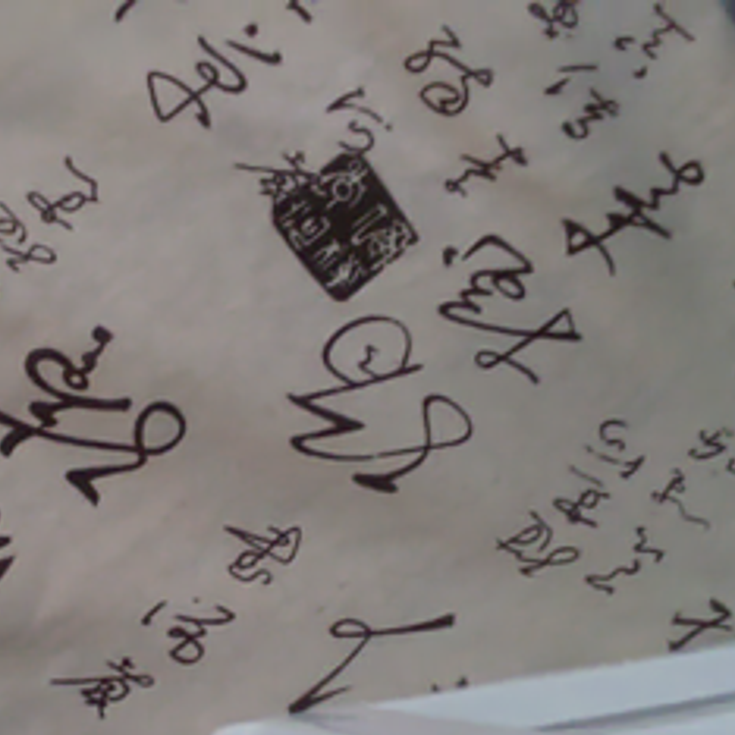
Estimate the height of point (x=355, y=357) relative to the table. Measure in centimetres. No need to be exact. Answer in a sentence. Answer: Its height is 0 centimetres.
